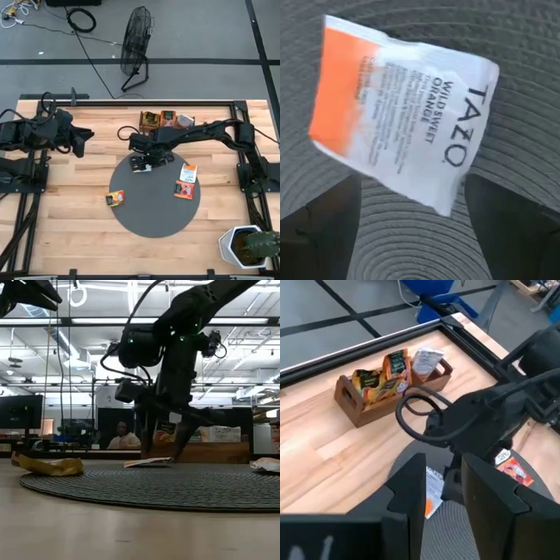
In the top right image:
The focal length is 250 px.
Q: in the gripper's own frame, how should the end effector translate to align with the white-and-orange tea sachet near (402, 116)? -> 0.6 centimetres left, 2.9 centimetres up
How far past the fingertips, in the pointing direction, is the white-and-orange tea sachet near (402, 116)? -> 0.5 centimetres
